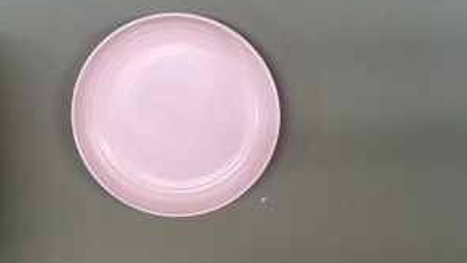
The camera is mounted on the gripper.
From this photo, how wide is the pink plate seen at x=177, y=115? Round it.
Looks like 20 centimeters.
